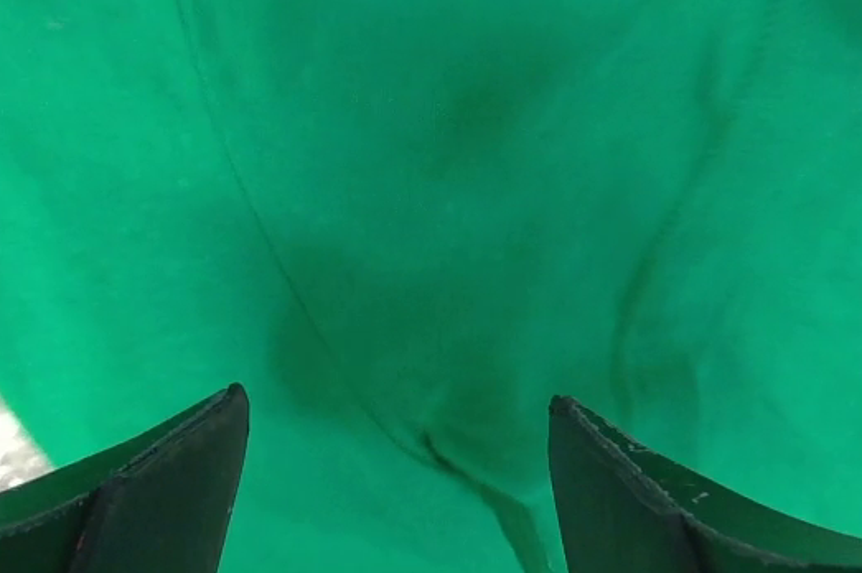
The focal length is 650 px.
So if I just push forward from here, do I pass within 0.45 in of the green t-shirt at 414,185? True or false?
False
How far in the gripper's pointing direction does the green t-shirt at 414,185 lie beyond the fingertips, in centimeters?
4.7 cm
